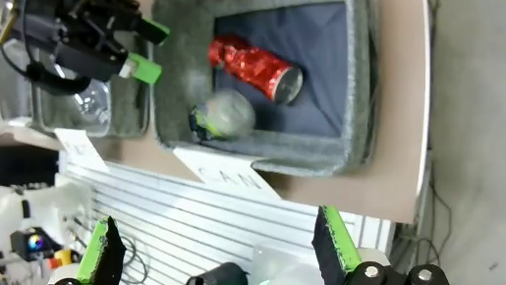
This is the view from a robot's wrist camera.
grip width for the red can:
1.8 in
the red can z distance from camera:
16.5 in
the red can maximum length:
5.0 in
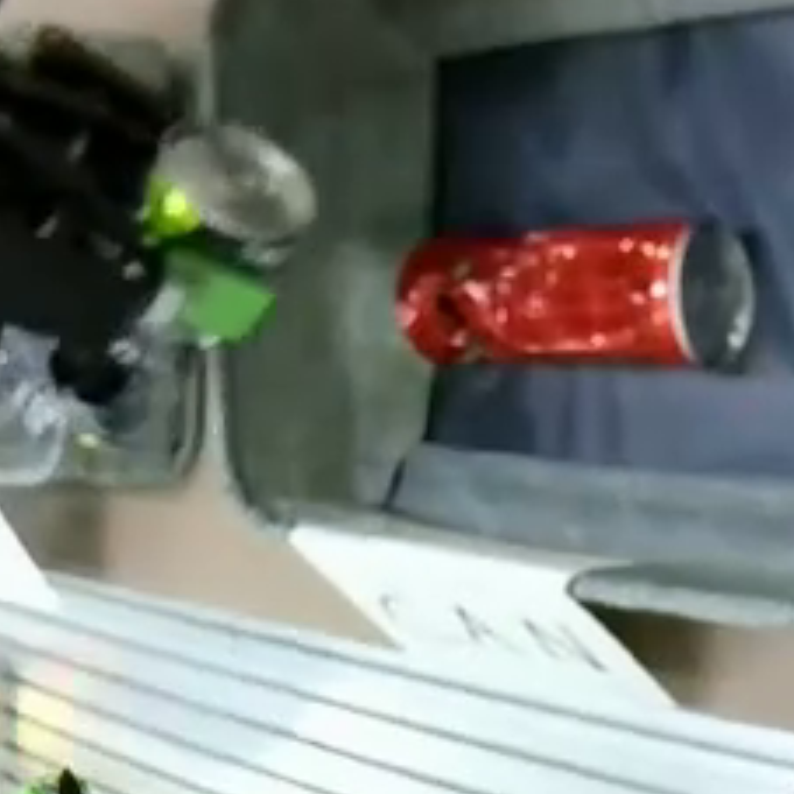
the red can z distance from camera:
16.0 in
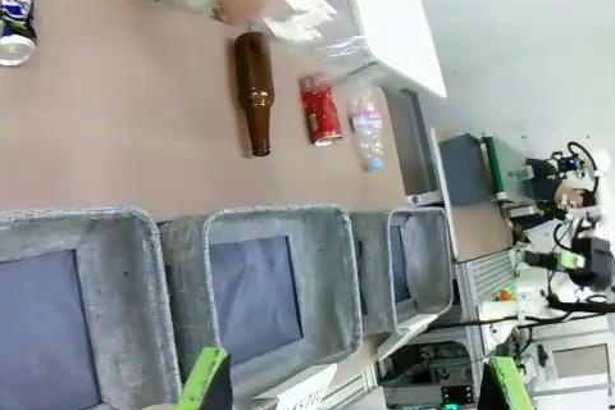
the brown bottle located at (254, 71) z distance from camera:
25.2 in
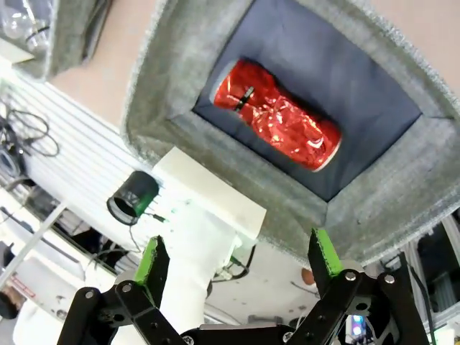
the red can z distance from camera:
8.9 in
